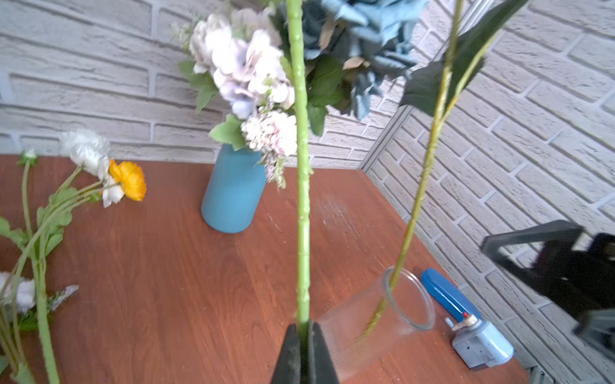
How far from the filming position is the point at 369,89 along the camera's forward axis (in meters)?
0.270

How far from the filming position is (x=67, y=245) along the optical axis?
301 millimetres

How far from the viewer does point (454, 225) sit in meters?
0.716

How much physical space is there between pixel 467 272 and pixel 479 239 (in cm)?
10.4

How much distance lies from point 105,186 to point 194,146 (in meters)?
0.203

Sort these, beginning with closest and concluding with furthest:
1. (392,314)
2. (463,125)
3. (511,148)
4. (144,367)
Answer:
(392,314)
(144,367)
(511,148)
(463,125)

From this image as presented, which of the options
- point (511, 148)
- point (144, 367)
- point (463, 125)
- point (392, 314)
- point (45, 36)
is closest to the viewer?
point (392, 314)

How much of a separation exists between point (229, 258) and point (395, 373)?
352 millimetres

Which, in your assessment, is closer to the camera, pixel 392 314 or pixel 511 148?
pixel 392 314

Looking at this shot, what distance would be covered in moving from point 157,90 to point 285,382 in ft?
1.646

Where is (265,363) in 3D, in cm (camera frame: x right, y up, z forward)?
(-5.9, -22.8, 31.2)

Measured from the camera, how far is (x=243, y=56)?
0.727 ft

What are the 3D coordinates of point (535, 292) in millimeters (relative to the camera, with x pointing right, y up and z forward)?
(213, -88, 212)

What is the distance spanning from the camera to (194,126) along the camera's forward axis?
0.500 m

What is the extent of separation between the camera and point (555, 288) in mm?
204

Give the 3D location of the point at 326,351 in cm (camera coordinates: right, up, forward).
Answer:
(0.6, -5.0, 7.4)

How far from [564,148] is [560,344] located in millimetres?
441

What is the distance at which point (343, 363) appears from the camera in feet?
0.958

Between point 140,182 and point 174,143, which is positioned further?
point 174,143

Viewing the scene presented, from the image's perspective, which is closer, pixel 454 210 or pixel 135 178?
pixel 135 178

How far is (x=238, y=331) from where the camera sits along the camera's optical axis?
0.325m

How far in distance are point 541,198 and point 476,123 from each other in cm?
24.0

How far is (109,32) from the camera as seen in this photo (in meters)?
0.345
